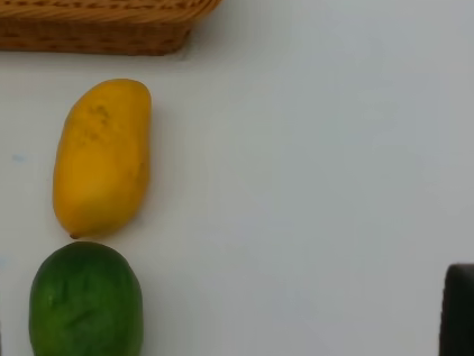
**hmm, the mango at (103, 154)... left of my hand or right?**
left

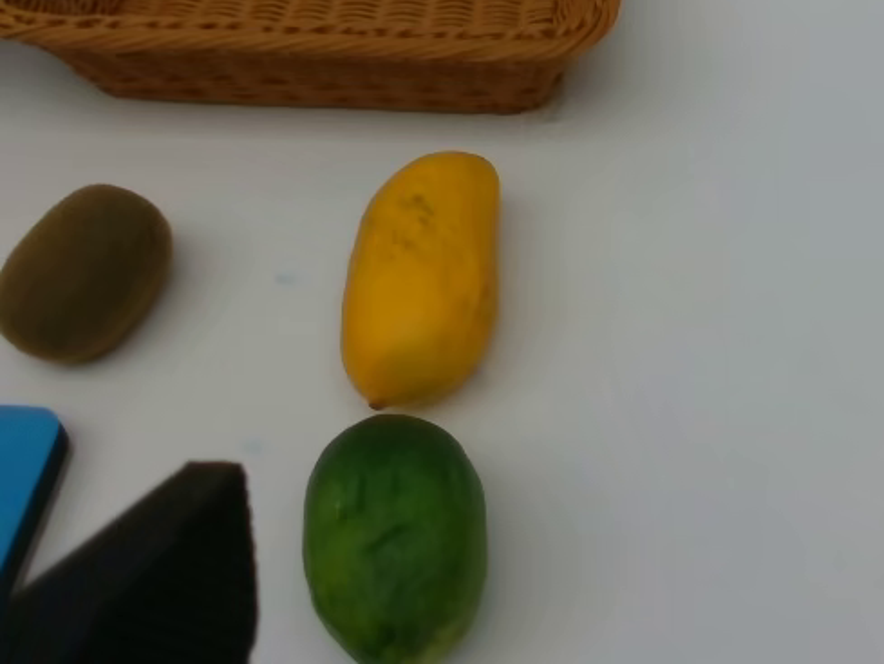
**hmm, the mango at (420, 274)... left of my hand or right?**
left

